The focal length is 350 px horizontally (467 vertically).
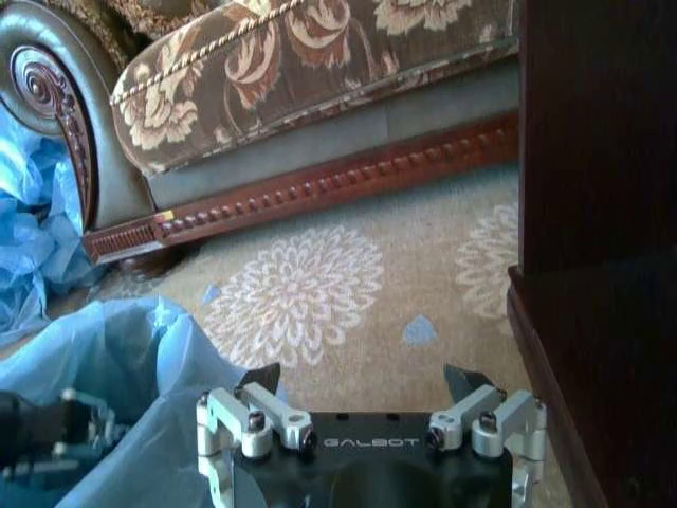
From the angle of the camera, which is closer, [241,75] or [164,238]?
[241,75]

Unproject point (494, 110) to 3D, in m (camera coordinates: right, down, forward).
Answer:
(0.357, -0.262, 0.801)

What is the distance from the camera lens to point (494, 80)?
76.8 centimetres

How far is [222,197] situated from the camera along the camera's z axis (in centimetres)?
94.0

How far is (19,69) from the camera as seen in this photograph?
0.846 meters

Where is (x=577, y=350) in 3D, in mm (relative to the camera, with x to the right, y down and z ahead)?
(293, 85, 425)

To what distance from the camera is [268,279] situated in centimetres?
89.7

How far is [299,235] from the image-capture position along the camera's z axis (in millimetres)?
1015

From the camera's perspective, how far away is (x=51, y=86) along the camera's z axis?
2.799 ft

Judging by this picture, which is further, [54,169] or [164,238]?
[54,169]

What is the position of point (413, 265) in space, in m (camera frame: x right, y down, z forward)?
(0.159, 0.009, 0.770)

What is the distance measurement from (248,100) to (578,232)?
2.139 feet

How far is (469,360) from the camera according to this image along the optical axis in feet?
1.824

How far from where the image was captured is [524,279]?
53.4cm

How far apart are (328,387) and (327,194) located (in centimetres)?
42.3

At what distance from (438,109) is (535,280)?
0.409 metres

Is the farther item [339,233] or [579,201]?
[339,233]

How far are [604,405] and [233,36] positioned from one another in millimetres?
789

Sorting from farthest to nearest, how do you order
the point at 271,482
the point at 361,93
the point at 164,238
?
1. the point at 164,238
2. the point at 361,93
3. the point at 271,482

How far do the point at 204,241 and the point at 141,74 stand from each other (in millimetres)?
482

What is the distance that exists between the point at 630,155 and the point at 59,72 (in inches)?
46.14

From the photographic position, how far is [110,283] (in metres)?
1.153

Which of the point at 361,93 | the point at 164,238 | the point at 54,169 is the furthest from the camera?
the point at 54,169
